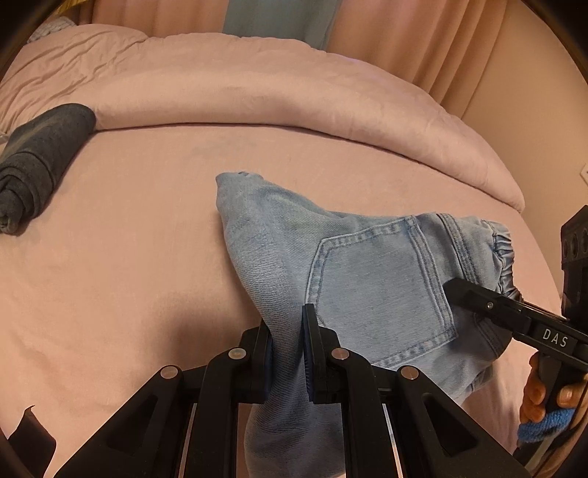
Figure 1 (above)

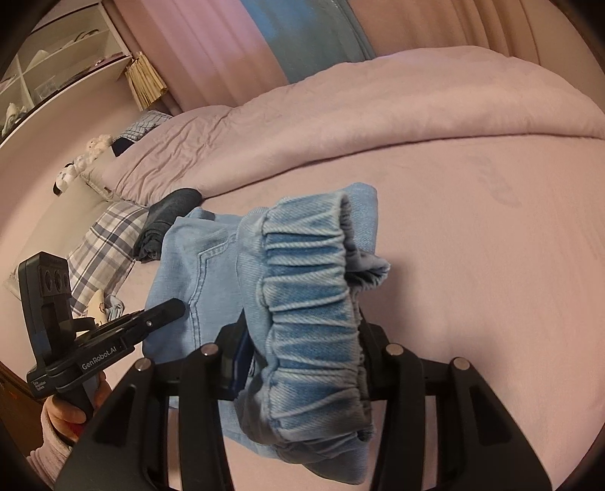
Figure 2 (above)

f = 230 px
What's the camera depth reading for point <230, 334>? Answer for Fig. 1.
Approximately 14.4 cm.

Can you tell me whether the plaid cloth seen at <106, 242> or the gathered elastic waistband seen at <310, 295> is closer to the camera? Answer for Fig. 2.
It looks like the gathered elastic waistband is nearer.

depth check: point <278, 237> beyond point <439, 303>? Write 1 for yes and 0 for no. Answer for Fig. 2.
0

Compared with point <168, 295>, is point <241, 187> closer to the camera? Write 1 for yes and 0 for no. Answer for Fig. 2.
0

